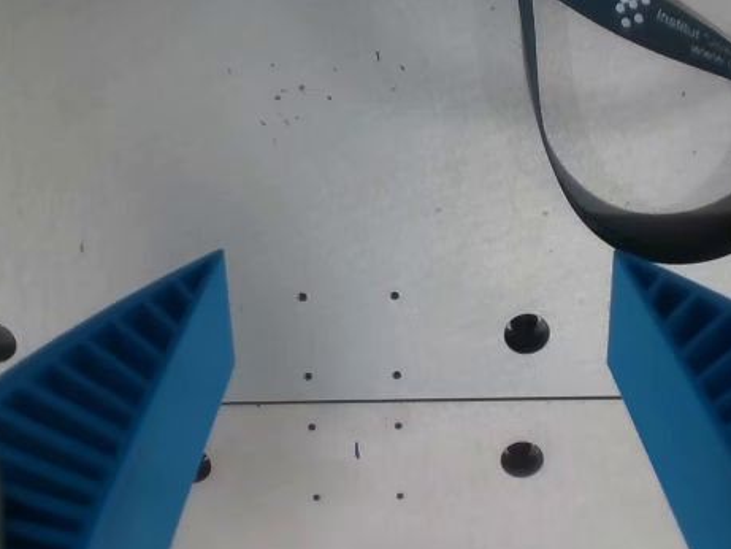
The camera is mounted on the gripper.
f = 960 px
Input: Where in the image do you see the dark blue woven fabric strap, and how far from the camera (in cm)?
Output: 658,23, 31.3 cm
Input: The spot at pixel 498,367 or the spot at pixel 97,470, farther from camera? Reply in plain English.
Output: Ranking the spot at pixel 498,367 and the spot at pixel 97,470 by depth, the farther comes out as the spot at pixel 498,367.
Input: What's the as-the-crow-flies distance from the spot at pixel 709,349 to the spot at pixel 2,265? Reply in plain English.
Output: The distance from the spot at pixel 709,349 to the spot at pixel 2,265 is 31.3 cm.
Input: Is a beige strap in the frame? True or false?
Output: false
